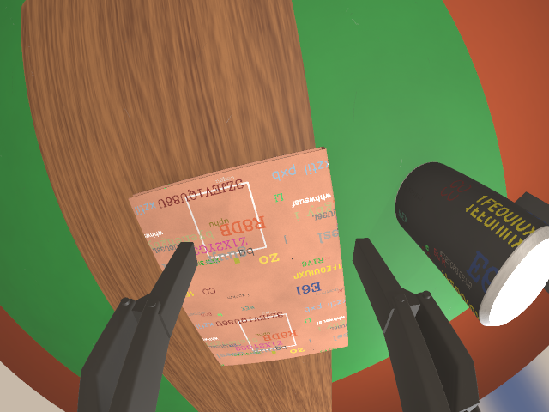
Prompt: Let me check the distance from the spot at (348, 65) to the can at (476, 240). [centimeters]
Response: 13.6 cm

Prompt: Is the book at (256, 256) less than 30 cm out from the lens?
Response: Yes

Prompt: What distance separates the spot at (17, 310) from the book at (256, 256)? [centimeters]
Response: 43.9 cm

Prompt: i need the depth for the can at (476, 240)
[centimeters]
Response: 10.5 cm

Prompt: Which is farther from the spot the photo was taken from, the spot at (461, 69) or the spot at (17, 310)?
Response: The spot at (17, 310)

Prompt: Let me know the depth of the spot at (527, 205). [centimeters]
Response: 81.2 cm

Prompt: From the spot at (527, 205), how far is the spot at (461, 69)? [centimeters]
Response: 123.0 cm

